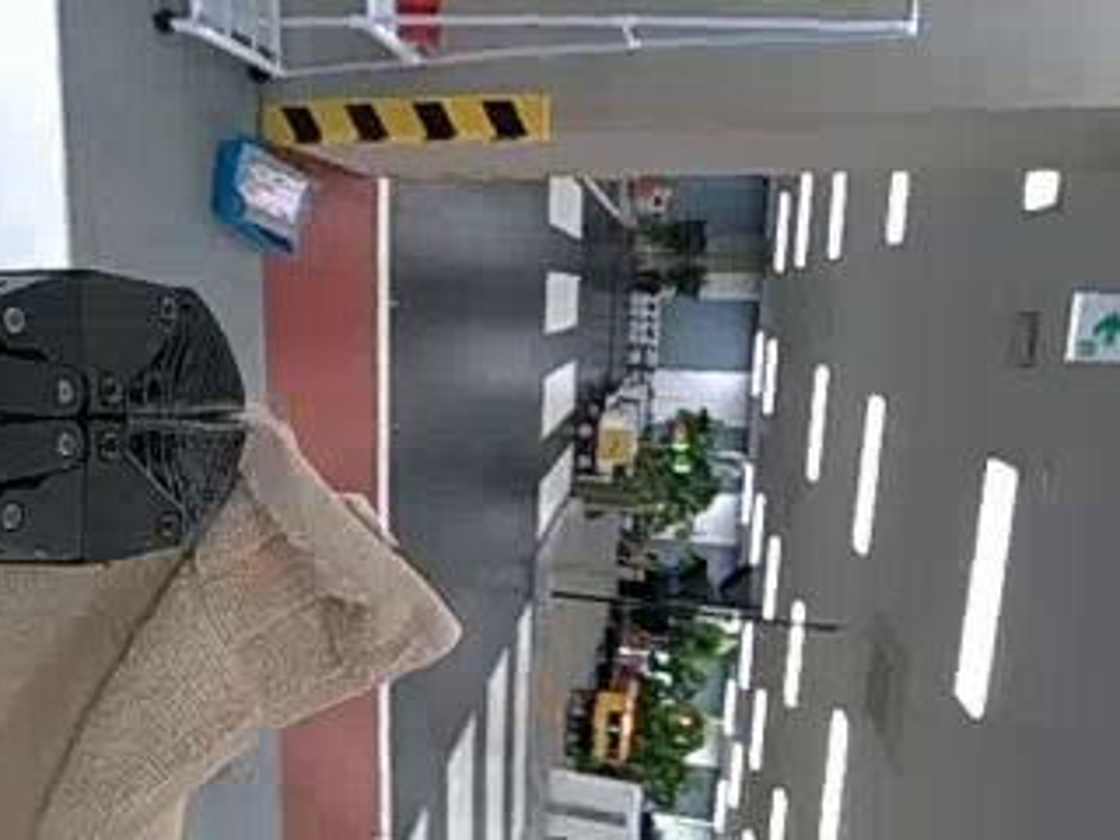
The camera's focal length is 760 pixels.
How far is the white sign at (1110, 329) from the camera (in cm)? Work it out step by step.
Physical size ≈ 21.6 cm
Edge pixels: (1109, 361), (1113, 295)
Size in pixels = √((1113 − 1109)² + (361 − 295)²) = 66 px
Distance = focal length × physical size / size in pixels = 760 × 21.6 / 66 = 248.7 cm
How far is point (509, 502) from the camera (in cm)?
559.5
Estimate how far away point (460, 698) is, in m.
4.59
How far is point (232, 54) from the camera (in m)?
1.93
